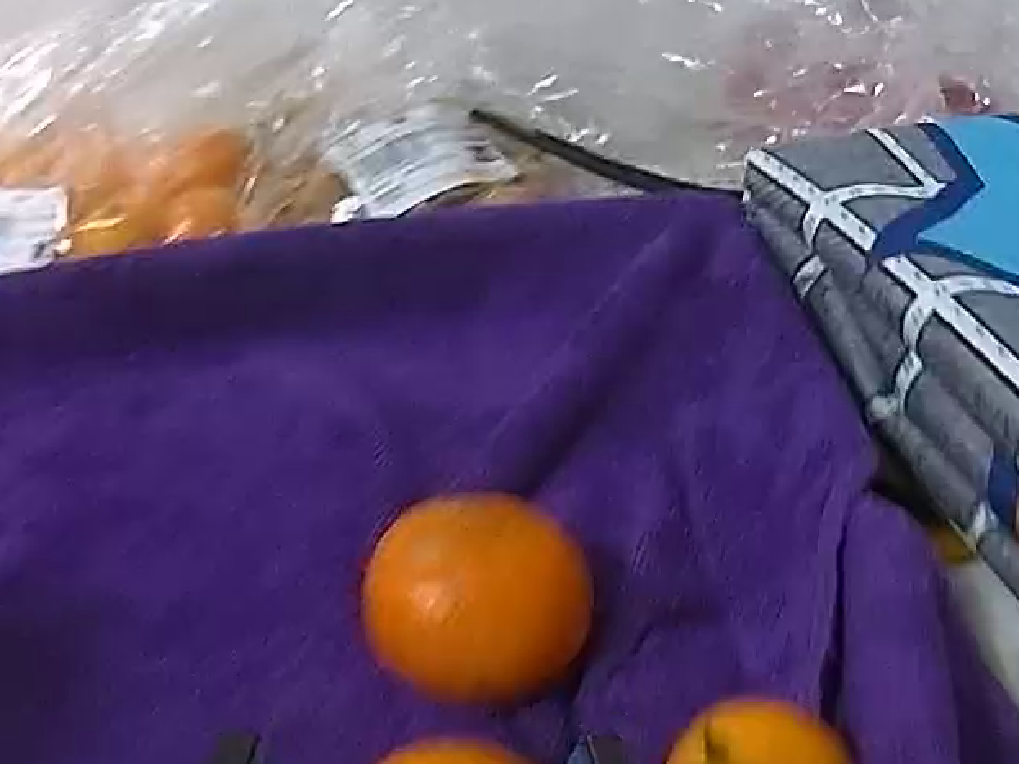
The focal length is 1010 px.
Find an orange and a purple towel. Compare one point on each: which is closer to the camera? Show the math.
Orange: pixel (478, 593), depth ~ 17.6 cm
Purple towel: pixel (87, 511), depth ~ 25.4 cm
Compare the depths: 17.6 < 25.4
Answer: orange
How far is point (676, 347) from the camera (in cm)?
24.5
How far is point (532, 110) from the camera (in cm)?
31.6
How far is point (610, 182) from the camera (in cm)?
30.1
